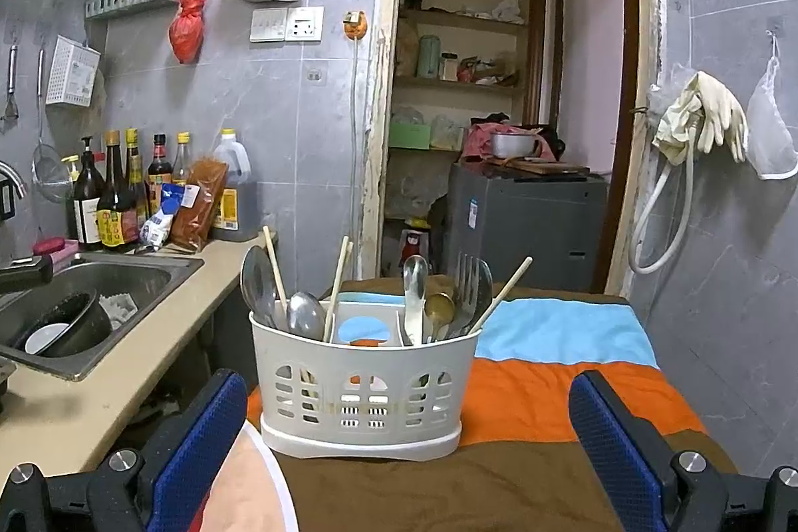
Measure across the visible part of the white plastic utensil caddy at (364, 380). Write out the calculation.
Physical span ≈ 17.4 cm
Endpoints: (258, 378), (466, 382)
Span in pixels = √((466 − 258)² + (382 − 378)²) = 208 px
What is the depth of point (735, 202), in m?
0.719
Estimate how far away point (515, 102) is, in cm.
212.2
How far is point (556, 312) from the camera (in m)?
0.601
